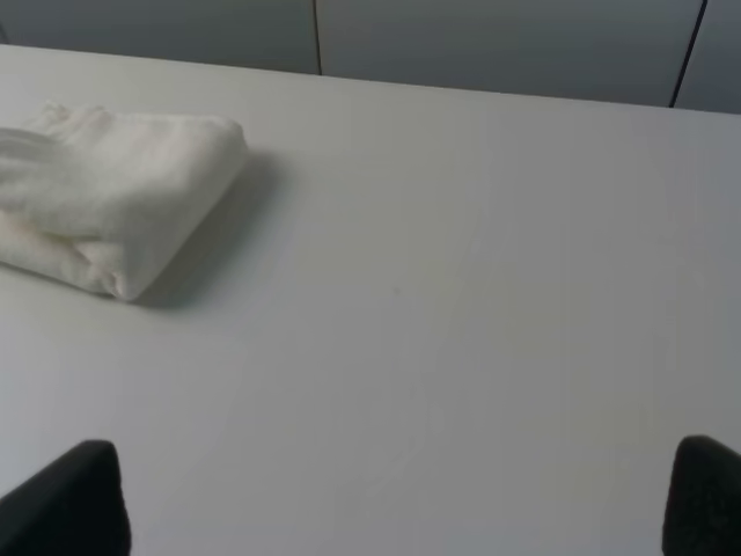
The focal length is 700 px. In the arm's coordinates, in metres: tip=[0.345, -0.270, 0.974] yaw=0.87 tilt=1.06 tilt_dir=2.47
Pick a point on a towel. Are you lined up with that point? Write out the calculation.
Towel: pixel (111, 196)
Where the gripper would land, going straight down: below the picture
Offset right in the picture ≈ -0.188 m
Offset up in the picture ≈ 0.286 m
Picture right, in the arm's axes = (cos(yaw), sin(yaw)) = (cos(0.87), sin(0.87)) = (0.645, 0.764)
Picture up, in the arm's axes = (-sin(yaw), cos(yaw)) = (-0.764, 0.645)
Move = offset right · picture right + offset up · picture up = -0.188 · (0.645, 0.764) + 0.286 · (-0.764, 0.645) = (-0.340, 0.041) m
Target = tip + move = (0.345, -0.270) + (-0.340, 0.041) = (0.005, -0.229) m
Distance to move = √((-0.340)² + 0.041²) = 0.342 m
Lined up (within 0.02 m)? 0.342 ≥ 0.02, so no
